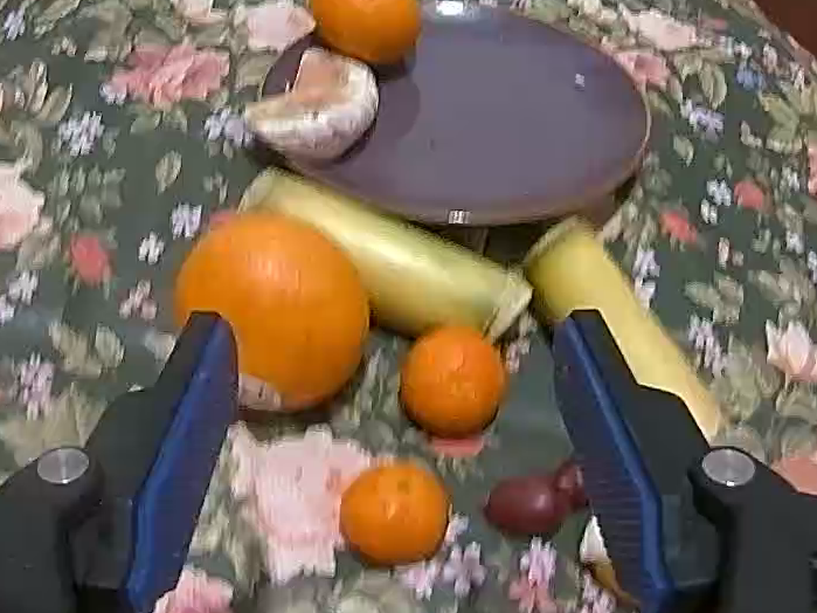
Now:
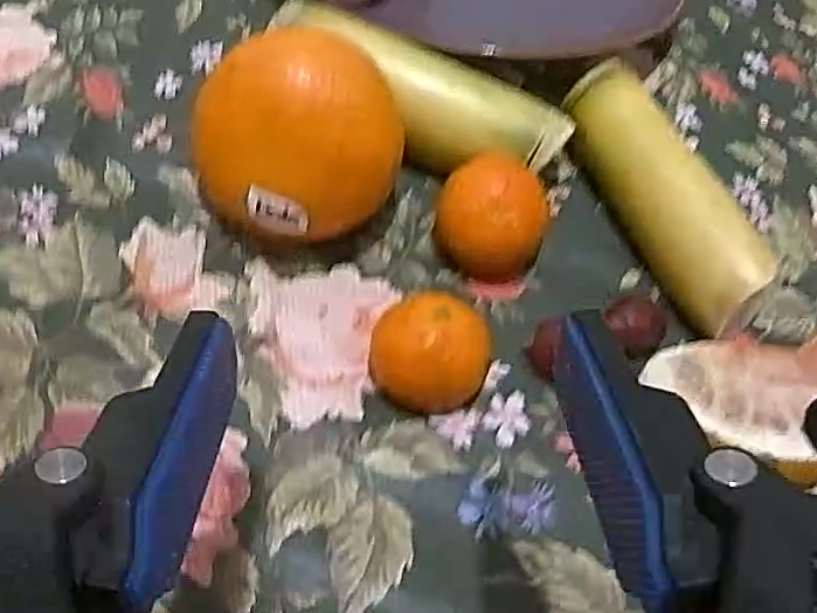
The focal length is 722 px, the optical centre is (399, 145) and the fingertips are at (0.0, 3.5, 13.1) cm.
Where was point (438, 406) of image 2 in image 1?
[402, 558]
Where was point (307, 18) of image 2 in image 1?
[279, 192]
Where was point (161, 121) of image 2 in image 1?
[146, 287]
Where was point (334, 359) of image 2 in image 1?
[309, 518]
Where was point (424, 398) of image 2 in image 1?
[390, 551]
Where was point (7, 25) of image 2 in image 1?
out of view
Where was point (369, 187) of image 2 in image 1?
[338, 364]
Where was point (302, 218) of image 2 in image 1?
[275, 397]
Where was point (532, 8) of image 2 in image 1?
[496, 159]
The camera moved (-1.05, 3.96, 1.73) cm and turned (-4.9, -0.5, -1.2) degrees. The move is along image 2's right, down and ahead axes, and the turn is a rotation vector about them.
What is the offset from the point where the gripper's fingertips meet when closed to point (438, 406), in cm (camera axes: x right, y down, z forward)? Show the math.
In image 1: (402, 558)
Lens distortion: too large to triangulate
Depth ≈ 18.8 cm
Right of the camera ≈ 1.1 cm
Down from the camera ≈ 7.1 cm
Offset = (right, down, depth) - fingertips = (1.1, 7.1, 18.8) - (0.0, 3.5, 13.1) = (1.1, 3.6, 5.7) cm
Is that point where the fingertips would close? no
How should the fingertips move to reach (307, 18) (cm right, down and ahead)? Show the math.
In image 1: (279, 192)
Lens distortion: small
Without the rotation = (279, 192) rotated by (4.9, 0.5, 1.2) degrees = (285, 128)
Parallax in y = 128 - 18 = 110 px
Pixels from centre = 128 - 145 = -17 px
Depth = (focal length * move down - pixels from centre * move ahead) / parallax = (722 * 3.96 - (-17) * 1.73) / 110 = (2859.12 - (-29.41)) / 110 = 2888.53 / 110 = 26.3 cm
Right of the camera = (x - centre x) * depth / focal length = (307 - 399) * 26.3 / 722 = -3.4 cm
Down from the camera = (y - centre y) * depth / focal length = (18 - 145) * 26.3 / 722 = -4.6 cm
Offset = (right, down, depth) - fingertips = (-3.4, -4.6, 26.3) - (0.0, 3.5, 13.1) = (-3.4, -8.1, 13.2) cm
Is that point where the fingertips would close? no
